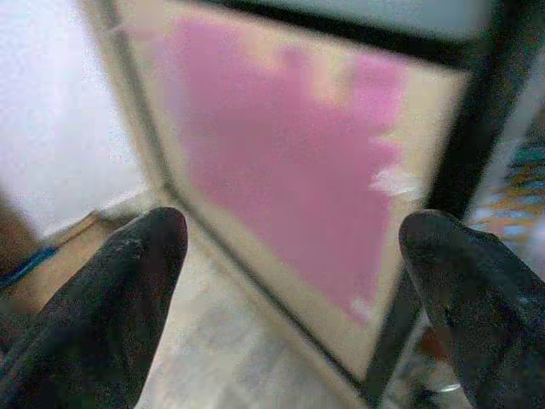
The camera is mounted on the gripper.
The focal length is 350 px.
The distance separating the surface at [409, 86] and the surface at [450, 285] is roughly 231mm.
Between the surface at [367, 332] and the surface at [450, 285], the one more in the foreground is the surface at [450, 285].
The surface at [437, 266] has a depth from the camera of 81mm.
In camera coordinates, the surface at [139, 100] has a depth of 891mm.
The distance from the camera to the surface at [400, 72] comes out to 269mm.
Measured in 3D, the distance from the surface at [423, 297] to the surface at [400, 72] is 225mm.
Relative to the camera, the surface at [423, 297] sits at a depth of 93mm.
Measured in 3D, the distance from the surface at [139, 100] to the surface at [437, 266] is 941mm.
